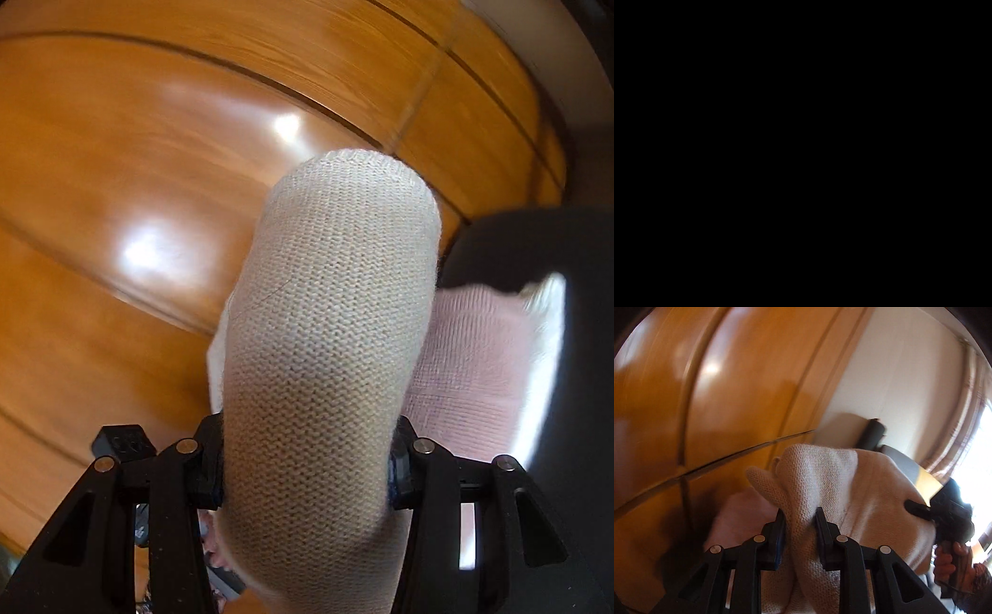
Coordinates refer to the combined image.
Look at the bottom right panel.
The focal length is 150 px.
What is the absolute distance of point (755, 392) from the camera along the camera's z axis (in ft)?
0.920

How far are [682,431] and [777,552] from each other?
0.215 metres

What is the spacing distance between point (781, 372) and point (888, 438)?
1.101 m

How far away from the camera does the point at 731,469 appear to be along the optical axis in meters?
0.350

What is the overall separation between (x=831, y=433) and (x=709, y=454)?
43.38 inches

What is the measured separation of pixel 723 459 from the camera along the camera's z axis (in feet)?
1.003

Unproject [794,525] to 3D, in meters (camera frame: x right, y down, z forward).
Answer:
(-0.004, 0.037, 0.099)

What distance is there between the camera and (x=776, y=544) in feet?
0.246

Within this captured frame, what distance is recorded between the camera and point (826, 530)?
0.289 feet

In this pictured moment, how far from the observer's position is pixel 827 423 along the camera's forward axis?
1.190 meters

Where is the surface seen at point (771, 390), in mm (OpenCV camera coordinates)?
(-73, -214, 336)

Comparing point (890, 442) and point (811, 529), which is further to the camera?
point (890, 442)

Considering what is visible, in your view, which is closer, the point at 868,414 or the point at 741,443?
the point at 741,443

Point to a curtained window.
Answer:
(977, 439)

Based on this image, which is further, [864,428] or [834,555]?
[864,428]

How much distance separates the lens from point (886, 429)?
1.045 metres

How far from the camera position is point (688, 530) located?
25.5cm

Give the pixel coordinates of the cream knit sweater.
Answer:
(826, 481)

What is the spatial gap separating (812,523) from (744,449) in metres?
0.327
